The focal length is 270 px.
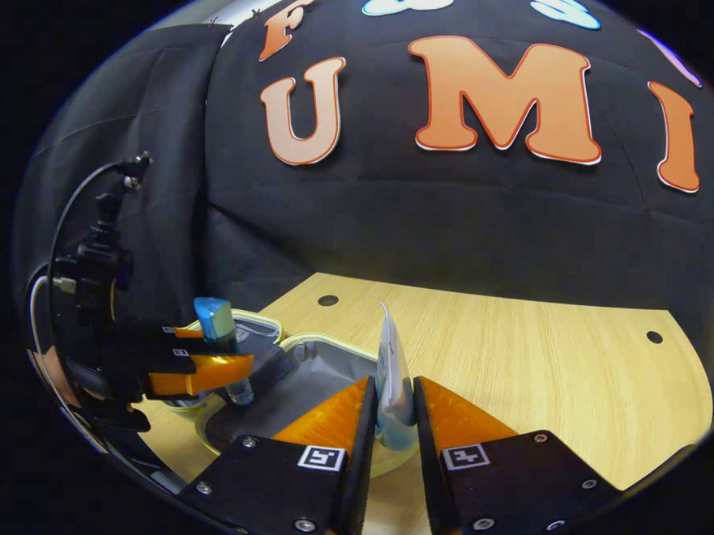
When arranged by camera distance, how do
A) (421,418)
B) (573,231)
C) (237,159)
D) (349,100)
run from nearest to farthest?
(421,418)
(573,231)
(349,100)
(237,159)

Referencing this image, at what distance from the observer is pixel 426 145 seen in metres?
0.442

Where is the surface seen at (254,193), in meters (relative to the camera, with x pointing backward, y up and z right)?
(-0.710, 0.249, -0.314)

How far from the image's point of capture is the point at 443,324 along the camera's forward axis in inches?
20.85

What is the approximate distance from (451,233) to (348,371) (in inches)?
14.91

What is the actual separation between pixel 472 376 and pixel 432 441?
1.243 feet

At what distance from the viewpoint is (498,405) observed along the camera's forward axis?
31.3cm

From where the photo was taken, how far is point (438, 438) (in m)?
0.075

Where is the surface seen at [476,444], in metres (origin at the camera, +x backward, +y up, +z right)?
(-0.061, -0.068, 0.037)

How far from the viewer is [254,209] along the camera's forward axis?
2.420 feet

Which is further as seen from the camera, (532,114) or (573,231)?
(573,231)

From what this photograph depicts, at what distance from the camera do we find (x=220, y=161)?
28.53 inches

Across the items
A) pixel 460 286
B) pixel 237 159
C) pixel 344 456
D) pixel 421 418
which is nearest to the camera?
pixel 344 456

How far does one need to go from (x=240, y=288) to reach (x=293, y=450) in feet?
2.972

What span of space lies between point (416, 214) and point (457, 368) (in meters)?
0.365

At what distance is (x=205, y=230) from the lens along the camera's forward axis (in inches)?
31.82

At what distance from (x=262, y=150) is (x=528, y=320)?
84.6 cm

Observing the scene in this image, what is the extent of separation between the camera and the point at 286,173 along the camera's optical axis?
0.631 meters

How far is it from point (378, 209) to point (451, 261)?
215mm

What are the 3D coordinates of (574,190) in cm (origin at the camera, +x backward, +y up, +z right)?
(-34.3, 16.8, 40.2)

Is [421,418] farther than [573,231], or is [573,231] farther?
[573,231]

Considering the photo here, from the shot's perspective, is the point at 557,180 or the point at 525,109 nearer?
the point at 525,109

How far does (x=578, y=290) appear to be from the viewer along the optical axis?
450mm
